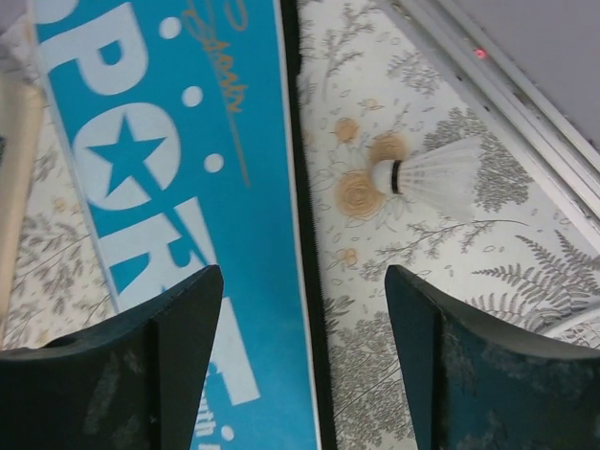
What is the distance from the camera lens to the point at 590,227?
27.6 centimetres

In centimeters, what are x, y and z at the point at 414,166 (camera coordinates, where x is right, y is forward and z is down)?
(8.9, 29.1, -4.6)

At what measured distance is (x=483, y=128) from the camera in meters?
0.293

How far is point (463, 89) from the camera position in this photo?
0.984 ft

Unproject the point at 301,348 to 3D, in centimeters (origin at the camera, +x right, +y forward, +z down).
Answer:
(0.2, 28.7, 9.5)

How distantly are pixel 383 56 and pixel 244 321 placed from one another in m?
0.246

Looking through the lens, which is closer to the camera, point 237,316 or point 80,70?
point 237,316

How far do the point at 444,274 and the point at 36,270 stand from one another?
37.8 cm

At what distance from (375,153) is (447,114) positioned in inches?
2.54

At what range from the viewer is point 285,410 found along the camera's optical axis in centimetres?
28.8

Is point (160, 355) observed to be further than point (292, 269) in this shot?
No

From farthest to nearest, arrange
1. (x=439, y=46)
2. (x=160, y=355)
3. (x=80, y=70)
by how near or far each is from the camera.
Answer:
1. (x=80, y=70)
2. (x=439, y=46)
3. (x=160, y=355)

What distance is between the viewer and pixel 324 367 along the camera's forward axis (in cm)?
29.6

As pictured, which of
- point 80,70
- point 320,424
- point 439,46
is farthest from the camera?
point 80,70

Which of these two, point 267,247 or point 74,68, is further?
point 74,68

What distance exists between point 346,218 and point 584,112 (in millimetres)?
199

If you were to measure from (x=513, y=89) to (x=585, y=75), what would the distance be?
47mm

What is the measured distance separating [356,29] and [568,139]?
7.51 inches

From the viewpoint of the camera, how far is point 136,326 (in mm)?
87

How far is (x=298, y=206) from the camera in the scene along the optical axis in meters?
0.288

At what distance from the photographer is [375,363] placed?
30.0cm

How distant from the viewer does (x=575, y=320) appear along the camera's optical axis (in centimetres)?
27.4

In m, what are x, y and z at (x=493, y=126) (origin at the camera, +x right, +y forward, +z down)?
(0.153, 0.293, -0.078)
